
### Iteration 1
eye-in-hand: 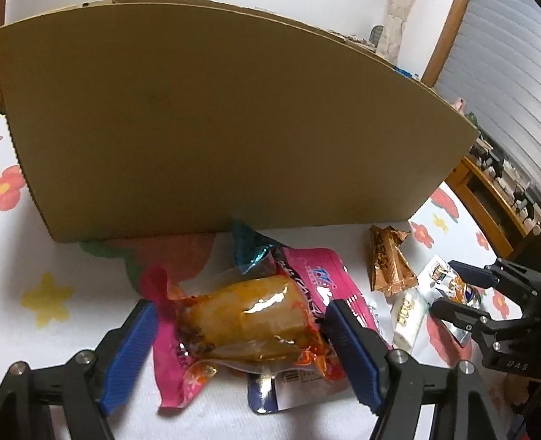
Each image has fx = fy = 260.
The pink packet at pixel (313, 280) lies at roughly 5.2 inches from the camera.

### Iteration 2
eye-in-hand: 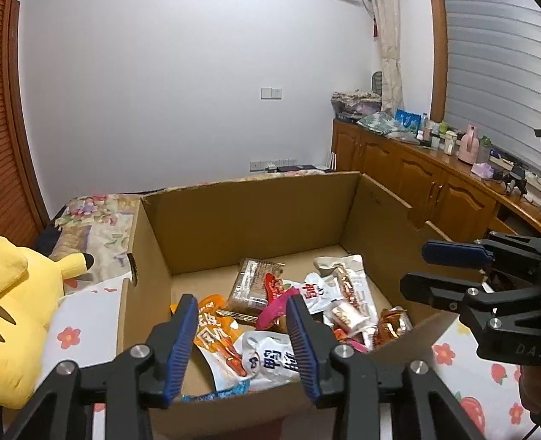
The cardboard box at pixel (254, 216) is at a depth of 13.1 inches.
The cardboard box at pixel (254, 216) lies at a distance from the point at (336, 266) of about 5.1 inches.

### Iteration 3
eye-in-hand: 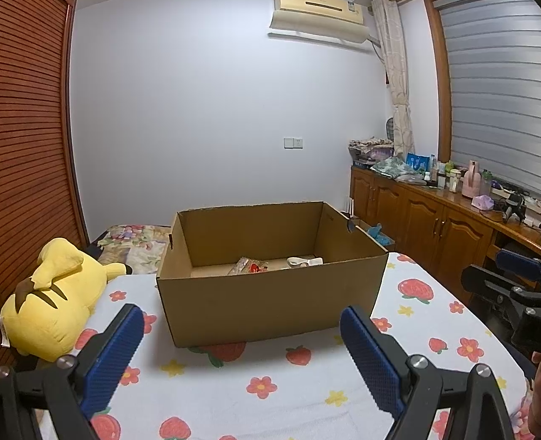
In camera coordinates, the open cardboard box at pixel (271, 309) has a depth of 12.3 inches.
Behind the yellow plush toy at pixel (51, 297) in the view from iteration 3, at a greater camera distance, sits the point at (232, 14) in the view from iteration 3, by 46.6 inches.
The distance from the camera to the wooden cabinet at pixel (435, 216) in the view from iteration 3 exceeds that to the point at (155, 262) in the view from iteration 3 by 11.5 inches.
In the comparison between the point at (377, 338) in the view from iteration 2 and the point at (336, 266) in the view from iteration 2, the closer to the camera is the point at (377, 338) in the view from iteration 2.
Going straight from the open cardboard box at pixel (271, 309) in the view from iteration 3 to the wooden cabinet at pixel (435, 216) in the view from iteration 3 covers 57.1 inches.
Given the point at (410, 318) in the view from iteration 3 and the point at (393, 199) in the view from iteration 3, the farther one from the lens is the point at (393, 199) in the view from iteration 3.
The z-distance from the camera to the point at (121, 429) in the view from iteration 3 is 7.0 inches.
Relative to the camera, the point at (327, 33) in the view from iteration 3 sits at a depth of 69.2 inches.
